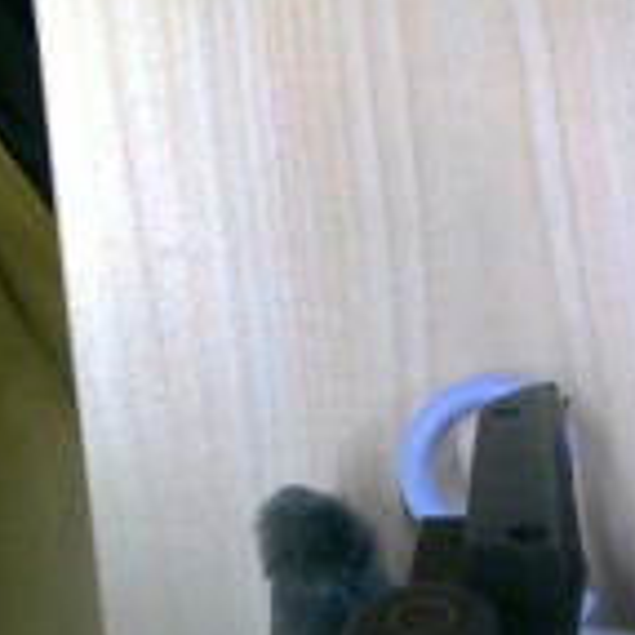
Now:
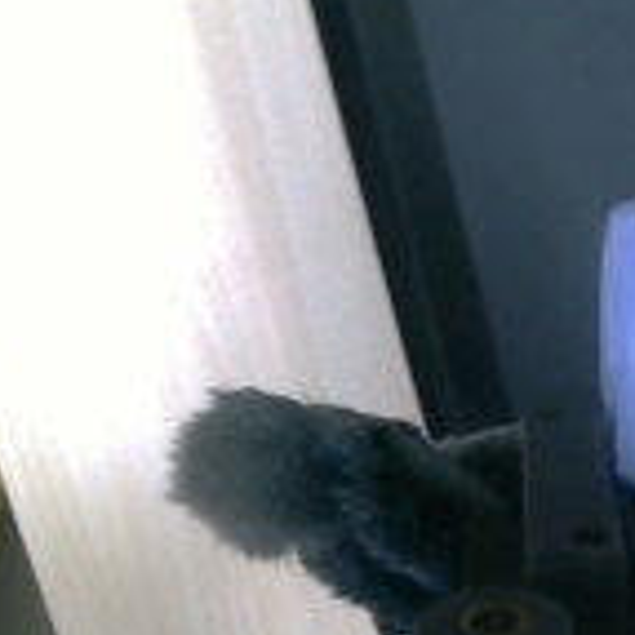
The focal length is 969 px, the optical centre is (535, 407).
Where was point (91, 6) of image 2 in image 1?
[472, 164]
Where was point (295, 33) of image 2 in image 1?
out of view
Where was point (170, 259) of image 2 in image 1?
hidden
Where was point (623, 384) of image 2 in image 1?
moved
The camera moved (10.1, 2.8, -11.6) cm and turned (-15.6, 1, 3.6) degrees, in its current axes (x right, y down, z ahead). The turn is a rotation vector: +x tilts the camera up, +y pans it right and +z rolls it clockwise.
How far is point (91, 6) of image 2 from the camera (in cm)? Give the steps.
In image 1: (472, 164)
Lens distortion: small
Without the rotation = (472, 164) rotated by (15.6, -1, -3.6) degrees = (421, -140)
Disparity in x = 421 − 91 = 330 px
Pixels from centre = 421 − 535 = -114 px
Depth = (focal length × move right − pixels from centre × move ahead) ÷ disparity = (969 × 10.1 − (-114) × (-11.6)) ÷ 330 = (9786.9 − 1322.4) ÷ 330 = 8464.5 ÷ 330 = 25.6 cm
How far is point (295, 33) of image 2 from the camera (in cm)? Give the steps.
In image 1: out of view, so can't triangulate
Estimated depth ≈ 25.2 cm
